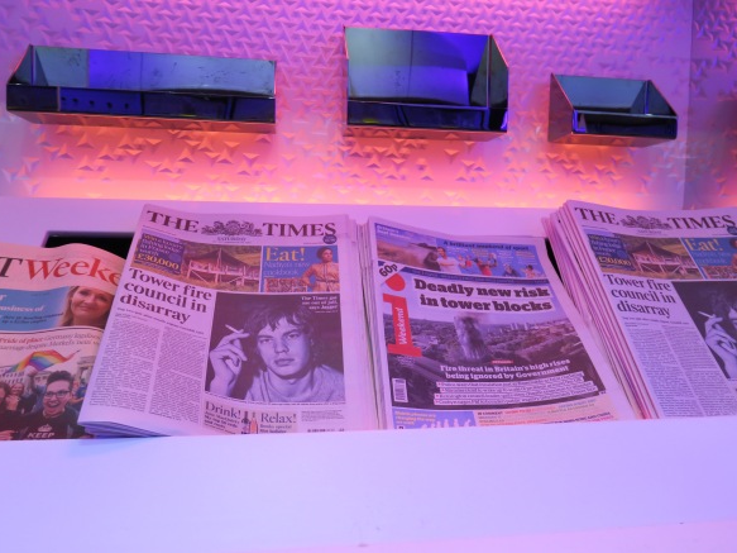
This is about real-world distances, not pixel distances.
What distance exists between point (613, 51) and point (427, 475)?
120cm

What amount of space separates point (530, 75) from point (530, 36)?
0.28 ft

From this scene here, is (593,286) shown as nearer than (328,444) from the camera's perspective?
No

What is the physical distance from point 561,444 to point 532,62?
1.04 m

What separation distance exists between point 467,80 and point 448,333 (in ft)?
2.33

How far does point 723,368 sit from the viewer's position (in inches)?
25.8

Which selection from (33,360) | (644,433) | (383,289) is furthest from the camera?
(383,289)

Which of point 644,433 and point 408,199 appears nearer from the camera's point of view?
point 644,433

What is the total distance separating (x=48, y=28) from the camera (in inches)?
44.6

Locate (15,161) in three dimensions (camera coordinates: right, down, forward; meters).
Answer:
(-0.68, -0.22, 1.14)

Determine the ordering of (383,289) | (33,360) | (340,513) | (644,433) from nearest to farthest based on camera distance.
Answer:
(340,513) < (644,433) < (33,360) < (383,289)

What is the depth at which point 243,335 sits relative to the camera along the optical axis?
634 millimetres

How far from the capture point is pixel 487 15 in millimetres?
1272

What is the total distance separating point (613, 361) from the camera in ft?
2.18

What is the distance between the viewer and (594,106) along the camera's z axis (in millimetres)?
1238

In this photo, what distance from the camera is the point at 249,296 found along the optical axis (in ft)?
2.27

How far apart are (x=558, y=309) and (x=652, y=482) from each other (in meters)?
0.33

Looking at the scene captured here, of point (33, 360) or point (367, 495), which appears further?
point (33, 360)

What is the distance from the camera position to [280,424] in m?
0.55

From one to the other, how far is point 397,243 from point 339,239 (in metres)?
0.08

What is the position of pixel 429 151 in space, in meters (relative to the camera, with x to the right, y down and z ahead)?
(0.13, -0.27, 1.27)

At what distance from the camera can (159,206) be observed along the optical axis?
0.80m

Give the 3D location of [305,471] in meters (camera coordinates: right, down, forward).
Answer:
(-0.04, 0.14, 0.42)
